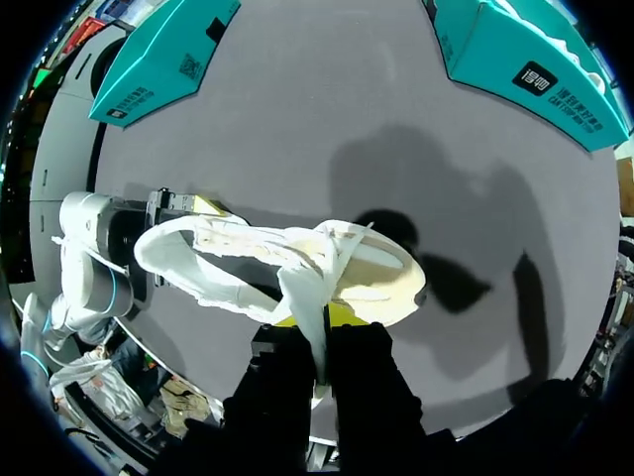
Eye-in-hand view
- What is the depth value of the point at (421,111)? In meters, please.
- 0.195 meters
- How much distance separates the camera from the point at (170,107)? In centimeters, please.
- 28.8 centimeters
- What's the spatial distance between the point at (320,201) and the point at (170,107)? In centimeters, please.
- 37.5 centimeters
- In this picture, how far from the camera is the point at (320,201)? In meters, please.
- 0.227 meters
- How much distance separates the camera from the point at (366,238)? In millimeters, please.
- 163 millimeters
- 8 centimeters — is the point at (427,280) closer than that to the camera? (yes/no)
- No
